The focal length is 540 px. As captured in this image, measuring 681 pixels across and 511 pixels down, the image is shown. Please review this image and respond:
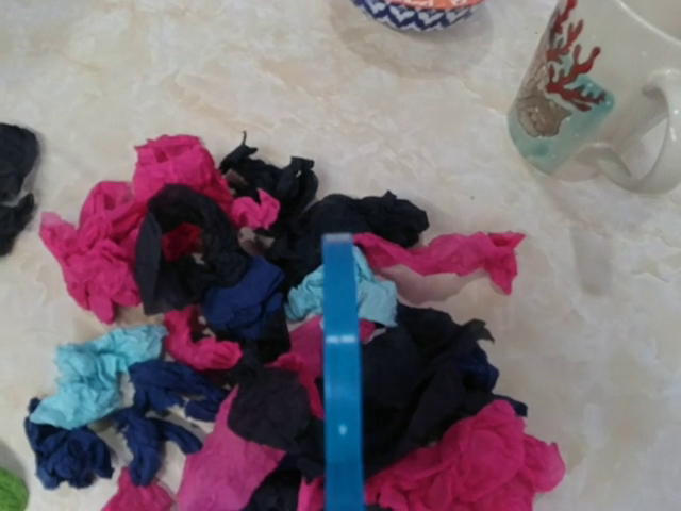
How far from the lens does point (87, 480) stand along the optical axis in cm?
24.3

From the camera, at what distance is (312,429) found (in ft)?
0.702

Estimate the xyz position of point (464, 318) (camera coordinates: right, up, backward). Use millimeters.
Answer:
(71, -35, -294)

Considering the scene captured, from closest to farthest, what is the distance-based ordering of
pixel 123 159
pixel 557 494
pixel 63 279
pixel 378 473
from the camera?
1. pixel 378 473
2. pixel 557 494
3. pixel 63 279
4. pixel 123 159

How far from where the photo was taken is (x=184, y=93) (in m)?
0.333

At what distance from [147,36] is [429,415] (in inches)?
12.00

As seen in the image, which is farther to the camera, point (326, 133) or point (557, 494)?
point (326, 133)

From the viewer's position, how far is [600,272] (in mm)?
311

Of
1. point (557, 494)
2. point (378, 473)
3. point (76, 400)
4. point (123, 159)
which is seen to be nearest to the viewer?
point (378, 473)

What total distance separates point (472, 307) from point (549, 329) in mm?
47

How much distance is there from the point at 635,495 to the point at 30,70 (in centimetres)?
46.3

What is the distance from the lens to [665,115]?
25.4 centimetres

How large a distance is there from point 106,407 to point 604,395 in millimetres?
266

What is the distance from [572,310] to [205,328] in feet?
0.680

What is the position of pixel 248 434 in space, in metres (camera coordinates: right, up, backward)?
(-0.036, -0.073, -0.215)

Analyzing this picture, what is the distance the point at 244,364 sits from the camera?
226 mm

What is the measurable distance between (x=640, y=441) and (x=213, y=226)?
0.262 metres

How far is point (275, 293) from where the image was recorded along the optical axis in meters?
0.268

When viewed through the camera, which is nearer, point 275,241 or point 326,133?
point 275,241

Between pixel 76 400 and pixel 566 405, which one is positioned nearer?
pixel 76 400

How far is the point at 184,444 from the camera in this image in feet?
0.813

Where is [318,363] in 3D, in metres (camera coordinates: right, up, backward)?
(-0.007, -0.048, -0.238)

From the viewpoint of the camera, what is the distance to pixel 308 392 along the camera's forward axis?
0.705ft
